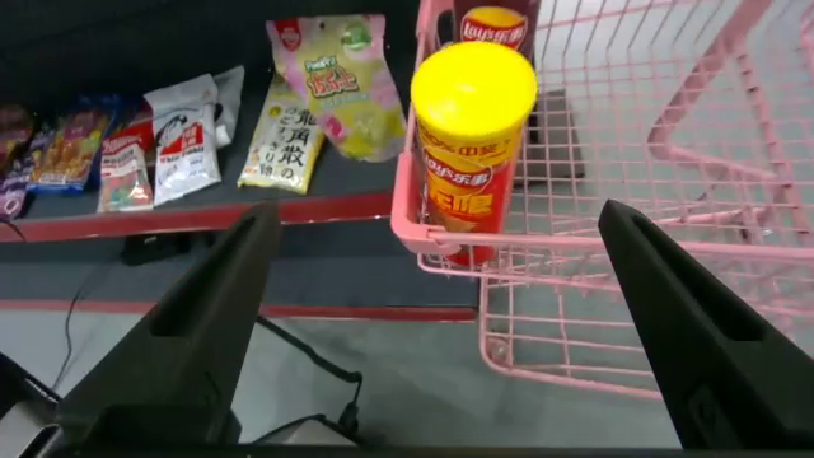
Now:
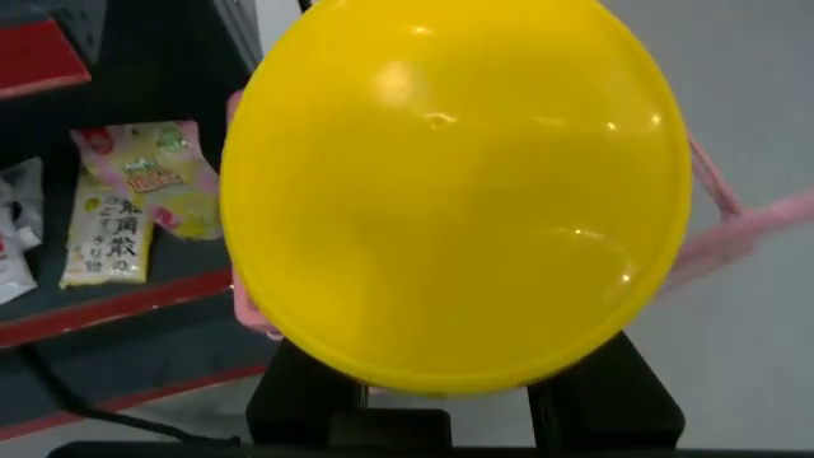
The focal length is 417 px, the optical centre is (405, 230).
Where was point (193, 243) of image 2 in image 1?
[356, 163]
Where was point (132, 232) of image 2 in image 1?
[303, 142]
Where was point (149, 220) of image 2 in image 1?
[320, 133]
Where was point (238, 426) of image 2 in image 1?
[362, 364]
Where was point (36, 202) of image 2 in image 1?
[233, 107]
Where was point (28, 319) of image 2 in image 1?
[211, 209]
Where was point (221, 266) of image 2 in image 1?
[379, 190]
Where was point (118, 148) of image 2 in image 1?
[305, 44]
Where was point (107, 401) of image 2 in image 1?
[260, 306]
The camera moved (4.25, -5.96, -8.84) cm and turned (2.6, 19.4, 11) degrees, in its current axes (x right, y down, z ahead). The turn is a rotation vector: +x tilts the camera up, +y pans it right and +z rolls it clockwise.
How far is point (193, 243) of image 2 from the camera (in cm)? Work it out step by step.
Match in image 1: (356, 163)
Lens distortion: small
With the camera's turn undone = (356, 163) rotated by (-2.6, -19.4, -11) degrees = (190, 202)
Parallax in y = 202 − 243 = -41 px
Pixels from centre = 202 − 230 = -28 px
Depth = (focal length × move down − pixels from centre × move ahead) ÷ parallax = (417 × (-5.96) − (-28) × (-8.84)) ÷ (-41) = (-2485.32 − 247.52) ÷ (-41) = -2732.84 ÷ (-41) = 66.7 cm
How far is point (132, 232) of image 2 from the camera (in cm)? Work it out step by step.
Match in image 1: (303, 142)
Lens distortion: small
With the camera's turn undone = (303, 142) rotated by (-2.6, -19.4, -11) degrees = (118, 188)
Parallax in y = 188 − 232 = -44 px
Pixels from centre = 188 − 230 = -42 px
Depth = (focal length × move down − pixels from centre × move ahead) ÷ parallax = (417 × (-5.96) − (-42) × (-8.84)) ÷ (-44) = (-2485.32 − 371.28) ÷ (-44) = -2856.6 ÷ (-44) = 64.9 cm
